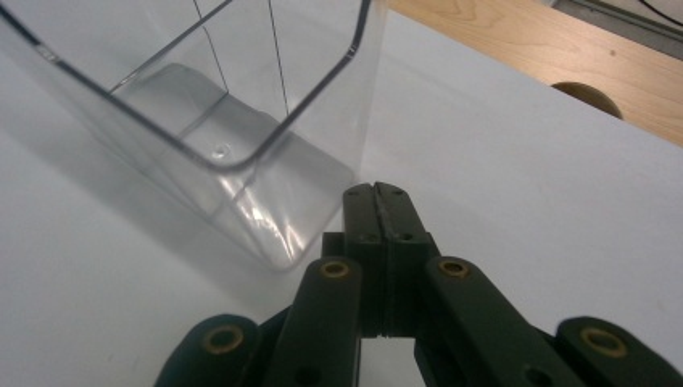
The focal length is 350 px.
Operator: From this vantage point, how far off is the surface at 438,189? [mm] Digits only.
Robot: 164
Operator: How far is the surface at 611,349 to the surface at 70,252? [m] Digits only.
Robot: 0.181
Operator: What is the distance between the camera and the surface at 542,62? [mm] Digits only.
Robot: 230
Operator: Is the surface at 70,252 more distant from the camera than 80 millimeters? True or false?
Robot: true
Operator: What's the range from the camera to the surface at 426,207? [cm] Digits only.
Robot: 16.0
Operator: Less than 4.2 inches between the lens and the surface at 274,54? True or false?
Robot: false
